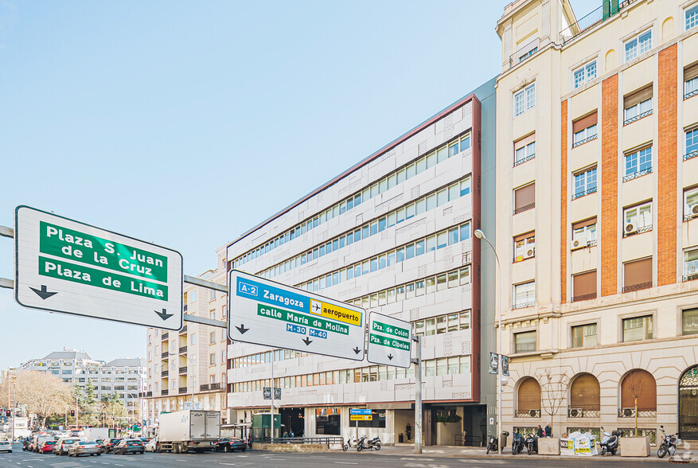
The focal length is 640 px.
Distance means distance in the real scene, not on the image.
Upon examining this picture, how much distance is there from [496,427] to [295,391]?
2906 cm

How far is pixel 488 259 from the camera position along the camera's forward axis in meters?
41.7

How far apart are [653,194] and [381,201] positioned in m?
24.2

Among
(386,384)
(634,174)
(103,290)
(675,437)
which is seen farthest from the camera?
(386,384)

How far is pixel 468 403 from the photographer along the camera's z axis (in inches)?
1676

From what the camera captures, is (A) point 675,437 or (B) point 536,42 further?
(B) point 536,42

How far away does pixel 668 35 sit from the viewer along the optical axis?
32.7m

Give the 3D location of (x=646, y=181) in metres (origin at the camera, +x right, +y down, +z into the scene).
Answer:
(15.35, -2.69, 32.84)

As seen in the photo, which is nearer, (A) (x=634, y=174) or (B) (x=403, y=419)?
(A) (x=634, y=174)

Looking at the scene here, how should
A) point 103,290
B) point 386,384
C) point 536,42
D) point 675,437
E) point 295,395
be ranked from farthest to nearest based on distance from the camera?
point 295,395 → point 386,384 → point 536,42 → point 675,437 → point 103,290

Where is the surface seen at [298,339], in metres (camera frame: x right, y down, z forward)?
(-1.47, 3.10, 18.72)

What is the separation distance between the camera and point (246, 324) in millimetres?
16953

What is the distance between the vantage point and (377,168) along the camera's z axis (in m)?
53.8

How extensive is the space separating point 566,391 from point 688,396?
21.6 feet

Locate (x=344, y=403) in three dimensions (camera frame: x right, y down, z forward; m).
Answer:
(-0.42, 14.87, 55.72)

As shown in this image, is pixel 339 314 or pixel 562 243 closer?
pixel 339 314

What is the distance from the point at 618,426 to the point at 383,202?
2631cm

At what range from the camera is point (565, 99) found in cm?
3784

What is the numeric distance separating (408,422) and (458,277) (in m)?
13.9

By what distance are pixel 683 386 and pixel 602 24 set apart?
789 inches

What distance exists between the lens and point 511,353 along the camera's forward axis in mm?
37875

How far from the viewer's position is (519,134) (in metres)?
39.9

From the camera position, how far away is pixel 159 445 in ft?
169
